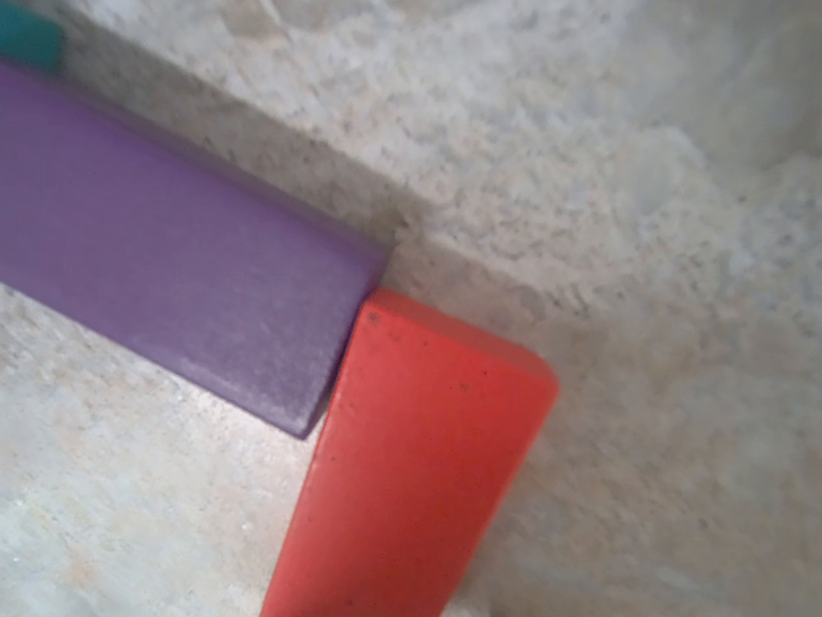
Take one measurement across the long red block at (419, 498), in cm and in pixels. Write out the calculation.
Actual size ≈ 2.9 cm
Opposite edges: (315, 452), (485, 528)
Apparent size = √((485 - 315)² + (528 - 452)²) = 186 px
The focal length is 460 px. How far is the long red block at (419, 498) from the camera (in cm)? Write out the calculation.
Depth = focal length · actual size / apparent size = 460 · 2.9 / 186 = 7.2 cm
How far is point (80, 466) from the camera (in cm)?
10.2
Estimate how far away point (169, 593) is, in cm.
10.9
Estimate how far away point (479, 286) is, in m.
0.078
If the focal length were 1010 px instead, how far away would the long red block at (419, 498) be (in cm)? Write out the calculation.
Depth = focal length · actual size / apparent size = 1010 · 2.9 / 186 = 15.7 cm
